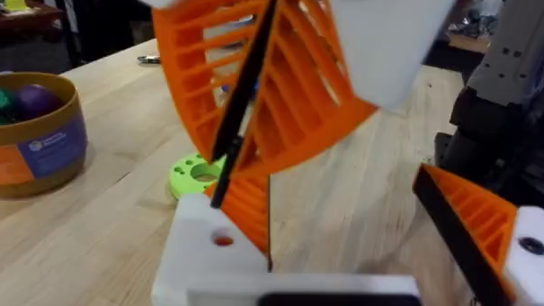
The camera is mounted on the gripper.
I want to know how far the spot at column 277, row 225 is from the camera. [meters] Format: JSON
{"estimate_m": 0.375}
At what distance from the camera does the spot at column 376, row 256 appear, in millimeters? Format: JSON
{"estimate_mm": 354}
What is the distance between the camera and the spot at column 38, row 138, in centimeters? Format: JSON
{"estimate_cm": 33.3}
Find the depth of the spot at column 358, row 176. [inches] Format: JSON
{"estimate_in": 18.3}
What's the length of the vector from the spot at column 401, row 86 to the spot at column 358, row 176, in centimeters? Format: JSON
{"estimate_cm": 37.8}
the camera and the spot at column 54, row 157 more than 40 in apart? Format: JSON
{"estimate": false}
